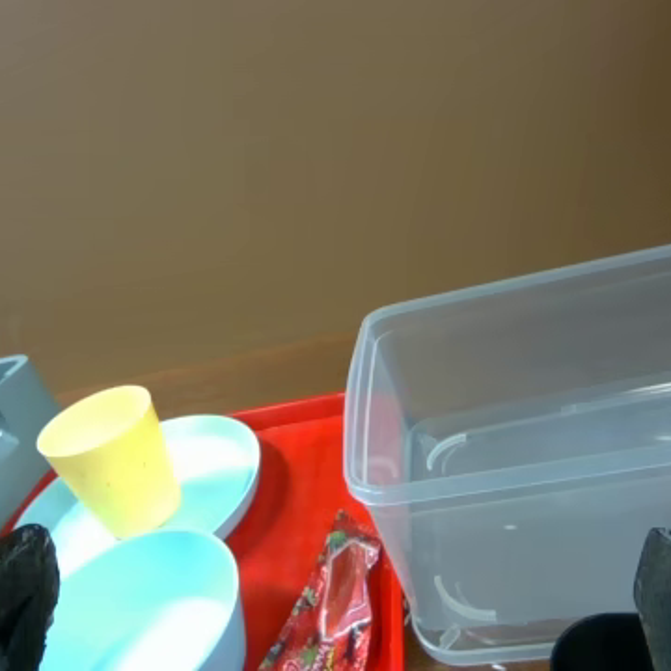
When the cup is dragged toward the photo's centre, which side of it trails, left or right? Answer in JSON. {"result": "left"}
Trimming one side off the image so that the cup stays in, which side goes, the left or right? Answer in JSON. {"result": "right"}
